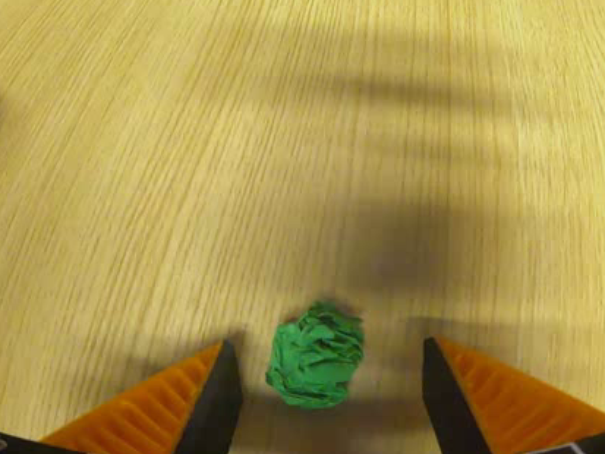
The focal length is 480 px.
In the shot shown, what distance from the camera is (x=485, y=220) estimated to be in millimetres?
200

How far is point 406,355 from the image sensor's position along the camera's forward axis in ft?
0.593

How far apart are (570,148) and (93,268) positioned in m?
0.239

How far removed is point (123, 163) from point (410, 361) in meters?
0.162

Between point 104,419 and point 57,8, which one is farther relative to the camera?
point 57,8

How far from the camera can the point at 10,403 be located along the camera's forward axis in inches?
6.74

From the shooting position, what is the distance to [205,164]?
211mm

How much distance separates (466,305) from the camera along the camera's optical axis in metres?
0.187

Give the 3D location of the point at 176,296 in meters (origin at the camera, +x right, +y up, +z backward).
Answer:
(-0.052, -0.034, -0.190)

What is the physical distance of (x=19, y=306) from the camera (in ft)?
0.614

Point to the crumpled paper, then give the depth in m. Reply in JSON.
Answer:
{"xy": [317, 356], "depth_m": 0.162}

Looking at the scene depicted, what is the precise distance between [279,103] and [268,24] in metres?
0.064

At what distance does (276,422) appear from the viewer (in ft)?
0.564

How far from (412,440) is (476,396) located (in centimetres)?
6.3

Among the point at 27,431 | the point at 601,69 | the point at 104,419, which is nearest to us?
the point at 104,419

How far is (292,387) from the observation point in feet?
0.533

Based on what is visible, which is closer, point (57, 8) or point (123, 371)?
point (123, 371)

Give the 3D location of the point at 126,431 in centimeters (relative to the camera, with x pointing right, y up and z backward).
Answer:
(-4.6, -6.3, -10.9)
